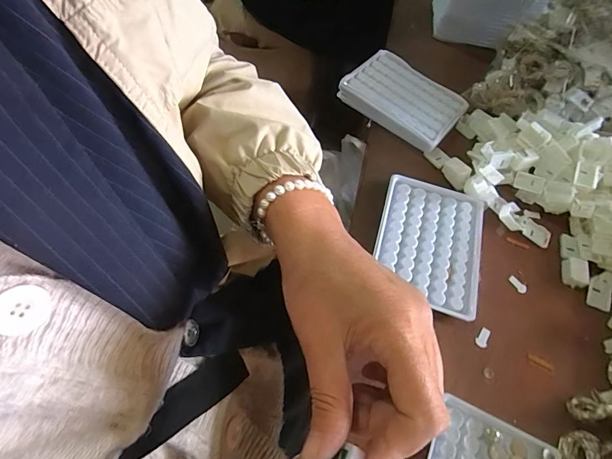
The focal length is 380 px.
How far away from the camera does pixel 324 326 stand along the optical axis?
20.6cm

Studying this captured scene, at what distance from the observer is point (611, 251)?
0.357 meters

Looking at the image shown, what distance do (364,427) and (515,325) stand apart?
0.666ft

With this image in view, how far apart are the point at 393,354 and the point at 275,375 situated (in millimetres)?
247

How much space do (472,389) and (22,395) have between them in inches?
11.71

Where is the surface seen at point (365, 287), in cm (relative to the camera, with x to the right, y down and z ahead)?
(3.2, 3.1, 20.4)

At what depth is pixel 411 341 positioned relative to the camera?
7.24 inches

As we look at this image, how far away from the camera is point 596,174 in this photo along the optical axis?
0.372 meters

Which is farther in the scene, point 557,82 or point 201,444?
point 557,82

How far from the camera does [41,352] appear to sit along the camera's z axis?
196 millimetres

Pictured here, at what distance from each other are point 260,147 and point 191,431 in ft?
0.717

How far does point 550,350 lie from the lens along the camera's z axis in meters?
0.331

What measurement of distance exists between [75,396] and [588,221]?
0.447 m

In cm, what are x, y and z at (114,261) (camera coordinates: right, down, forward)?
(-9.8, 1.6, 19.9)

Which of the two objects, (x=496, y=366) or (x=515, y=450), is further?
(x=496, y=366)

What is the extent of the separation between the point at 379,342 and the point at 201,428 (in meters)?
0.190

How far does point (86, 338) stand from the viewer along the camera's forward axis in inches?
8.43

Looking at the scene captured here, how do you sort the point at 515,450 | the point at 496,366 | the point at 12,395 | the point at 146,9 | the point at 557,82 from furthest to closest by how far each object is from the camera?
the point at 557,82
the point at 496,366
the point at 515,450
the point at 146,9
the point at 12,395

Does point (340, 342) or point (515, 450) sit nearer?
point (340, 342)

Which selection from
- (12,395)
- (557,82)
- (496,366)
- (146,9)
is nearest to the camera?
(12,395)

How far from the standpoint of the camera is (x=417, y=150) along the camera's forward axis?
16.97 inches

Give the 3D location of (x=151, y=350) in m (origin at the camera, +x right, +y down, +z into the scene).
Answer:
(-0.099, 0.078, 0.253)

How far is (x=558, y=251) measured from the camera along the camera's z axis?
1.240 feet
